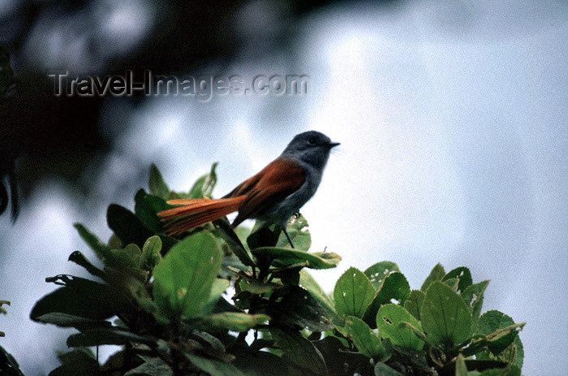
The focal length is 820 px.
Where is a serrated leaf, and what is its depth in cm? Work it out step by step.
Position in the image: (187, 276)
Endpoints: (167, 317), (208, 233)
Apparent size = sqrt((208 - 167)^2 + (317 - 233)^2) = 93 px
Physical size ≈ 5.6 cm
Distance from the camera = focal length * physical size / apparent size = 820 * 5.6 / 93 = 49.4 cm
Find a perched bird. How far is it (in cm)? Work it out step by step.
Position in the image: (263, 189)
Endpoints: (165, 231), (337, 144)
Apparent size = sqrt((337 - 165)^2 + (231 - 144)^2) = 193 px
Physical size ≈ 15.4 cm
Distance from the camera = focal length * physical size / apparent size = 820 * 15.4 / 193 = 65.4 cm
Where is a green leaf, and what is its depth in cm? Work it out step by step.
Position in the image: (82, 300)
Endpoints: (37, 300), (131, 302)
Apparent size = sqrt((131 - 37)^2 + (302 - 300)^2) = 94 px
Physical size ≈ 6.5 cm
Distance from the camera = focal length * physical size / apparent size = 820 * 6.5 / 94 = 56.7 cm
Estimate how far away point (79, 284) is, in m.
0.556
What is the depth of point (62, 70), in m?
0.589
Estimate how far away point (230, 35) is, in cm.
59.0
